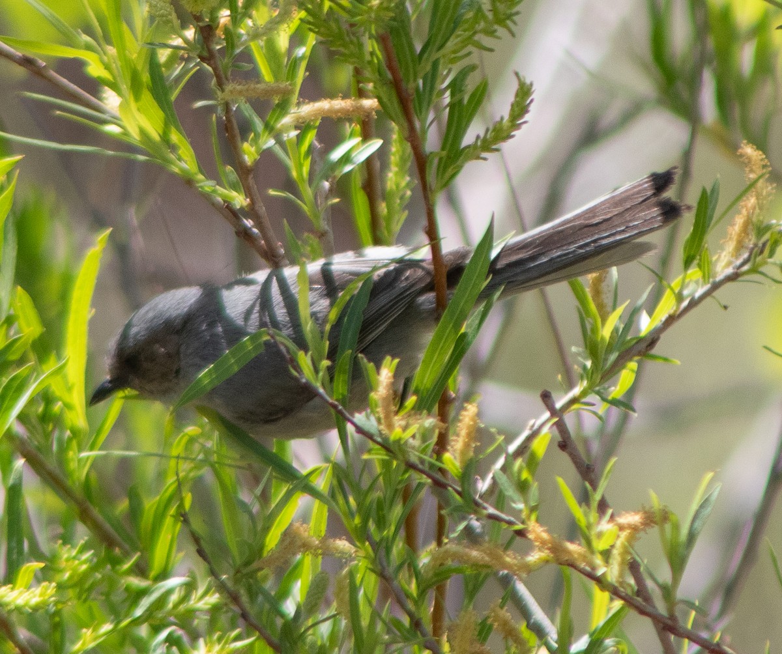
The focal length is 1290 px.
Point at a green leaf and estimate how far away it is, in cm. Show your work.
Position in the image: (81, 333)
Endpoints: (71, 426), (99, 234)
Span in the image = √((99 - 71)² + (426 - 234)²) = 194 px
Physical span ≈ 3.7 cm
Depth = focal length · physical span / span in the image = 1290 · 3.7 / 194 = 24.6 cm
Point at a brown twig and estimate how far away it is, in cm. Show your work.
Position in the image: (435, 266)
Endpoints: (388, 36), (440, 632)
Span in the image = √((440 - 388)² + (632 - 36)²) = 598 px
Physical span ≈ 10.2 cm
Depth = focal length · physical span / span in the image = 1290 · 10.2 / 598 = 22.0 cm
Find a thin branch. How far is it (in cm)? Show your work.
Position in the image: (622, 361)
Endpoints: (478, 492), (760, 246)
Span in the image = √((760 - 478)² + (492 - 246)²) = 374 px
Physical span ≈ 6.7 cm
Depth = focal length · physical span / span in the image = 1290 · 6.7 / 374 = 23.1 cm
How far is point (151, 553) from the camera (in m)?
0.24
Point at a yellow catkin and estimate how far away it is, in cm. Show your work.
Position in the image: (747, 204)
Endpoints: (727, 266), (760, 152)
Span in the image = √((760 - 727)² + (266 - 152)²) = 119 px
Physical span ≈ 2.0 cm
Depth = focal length · physical span / span in the image = 1290 · 2.0 / 119 = 21.7 cm
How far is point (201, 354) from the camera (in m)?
0.36
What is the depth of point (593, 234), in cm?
29.9
